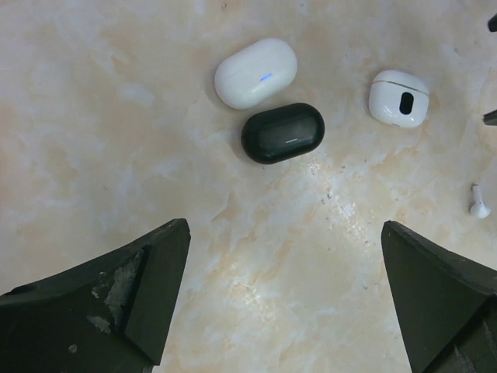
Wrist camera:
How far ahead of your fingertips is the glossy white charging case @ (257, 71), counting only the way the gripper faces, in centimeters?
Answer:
14.1 centimeters
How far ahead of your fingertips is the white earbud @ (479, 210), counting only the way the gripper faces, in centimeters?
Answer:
10.7 centimeters
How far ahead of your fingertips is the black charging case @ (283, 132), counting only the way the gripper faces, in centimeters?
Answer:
11.1 centimeters
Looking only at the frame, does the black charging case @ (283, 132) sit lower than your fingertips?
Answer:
No
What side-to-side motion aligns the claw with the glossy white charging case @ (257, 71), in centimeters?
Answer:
1.9 centimeters to the left
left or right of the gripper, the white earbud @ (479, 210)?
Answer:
Right
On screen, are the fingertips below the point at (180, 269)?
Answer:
No
